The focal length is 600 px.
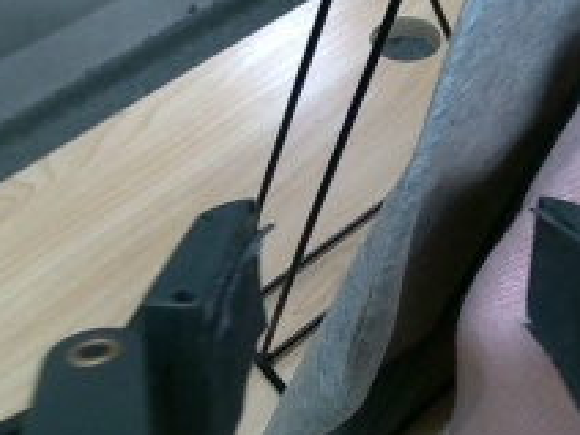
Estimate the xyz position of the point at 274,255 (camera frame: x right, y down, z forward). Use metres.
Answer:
(-0.007, 0.020, 0.314)

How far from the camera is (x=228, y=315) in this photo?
8.2 centimetres

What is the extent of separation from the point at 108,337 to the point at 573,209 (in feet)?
0.233

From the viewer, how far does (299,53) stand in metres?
0.410

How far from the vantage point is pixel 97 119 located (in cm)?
125.8

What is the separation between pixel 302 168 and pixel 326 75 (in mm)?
82

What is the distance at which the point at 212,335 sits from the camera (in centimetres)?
7.7

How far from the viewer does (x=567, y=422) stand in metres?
0.124

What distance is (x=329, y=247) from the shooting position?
311mm

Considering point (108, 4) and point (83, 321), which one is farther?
point (108, 4)

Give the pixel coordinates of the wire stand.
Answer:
(357, 108)

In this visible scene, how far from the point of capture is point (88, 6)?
1495mm

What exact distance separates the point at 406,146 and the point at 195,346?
290 millimetres

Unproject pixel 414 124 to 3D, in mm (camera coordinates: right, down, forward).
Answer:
(77, -57, 359)

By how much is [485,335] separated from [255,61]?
31.4 centimetres

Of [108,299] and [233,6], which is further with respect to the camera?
[233,6]

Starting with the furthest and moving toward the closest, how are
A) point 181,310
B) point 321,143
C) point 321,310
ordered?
point 321,143 > point 321,310 > point 181,310

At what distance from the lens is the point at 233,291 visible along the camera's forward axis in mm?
85
